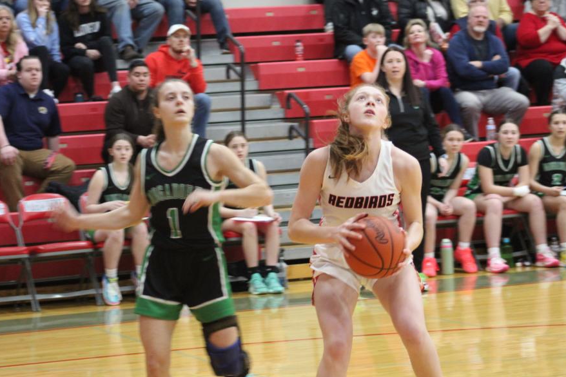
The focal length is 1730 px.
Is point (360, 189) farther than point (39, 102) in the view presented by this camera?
No

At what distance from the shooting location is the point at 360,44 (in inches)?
821

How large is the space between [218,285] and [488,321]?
5.11 metres

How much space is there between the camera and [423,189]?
15.4 metres

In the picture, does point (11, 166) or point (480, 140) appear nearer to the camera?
point (11, 166)

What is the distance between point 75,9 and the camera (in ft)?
62.2

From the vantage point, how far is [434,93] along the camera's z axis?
783 inches

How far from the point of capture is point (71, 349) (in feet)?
40.0

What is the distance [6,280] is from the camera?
16.6 meters

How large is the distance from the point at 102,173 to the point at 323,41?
6.66 m

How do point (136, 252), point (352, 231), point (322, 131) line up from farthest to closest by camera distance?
point (322, 131) > point (136, 252) > point (352, 231)

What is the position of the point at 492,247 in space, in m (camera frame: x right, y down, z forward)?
(2.18, 0.61, 17.95)

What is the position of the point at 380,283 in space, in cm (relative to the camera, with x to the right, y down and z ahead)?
(44, 42, 775)

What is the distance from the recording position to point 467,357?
10.6 m

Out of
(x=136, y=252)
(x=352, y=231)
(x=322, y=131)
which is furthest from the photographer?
(x=322, y=131)

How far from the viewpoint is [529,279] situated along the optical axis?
16.7m

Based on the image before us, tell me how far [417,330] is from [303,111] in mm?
13168

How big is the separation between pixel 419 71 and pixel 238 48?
2113 mm

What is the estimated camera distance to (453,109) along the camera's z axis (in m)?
19.8

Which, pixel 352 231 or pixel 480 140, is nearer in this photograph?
pixel 352 231

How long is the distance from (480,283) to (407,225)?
8295mm

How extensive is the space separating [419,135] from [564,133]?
378cm

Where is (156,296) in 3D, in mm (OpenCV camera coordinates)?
(-572, 491, 7850)
